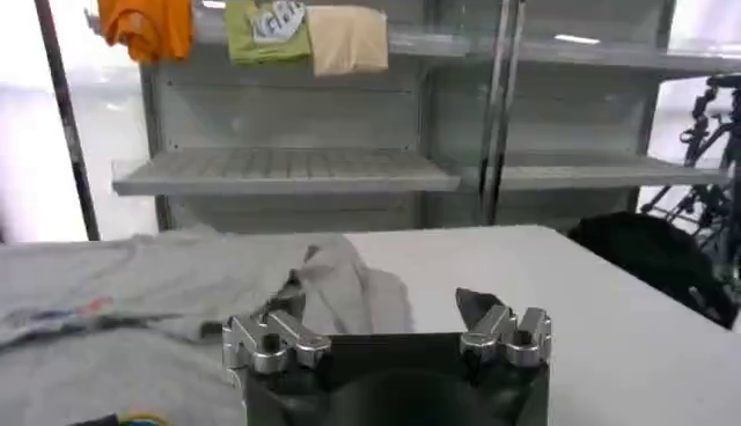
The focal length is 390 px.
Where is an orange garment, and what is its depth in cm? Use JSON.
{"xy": [147, 24], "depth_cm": 82.9}
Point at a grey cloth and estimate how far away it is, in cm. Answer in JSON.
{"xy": [199, 277], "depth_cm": 39.0}
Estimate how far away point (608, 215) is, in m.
1.467
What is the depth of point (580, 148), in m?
1.581
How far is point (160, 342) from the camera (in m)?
0.294
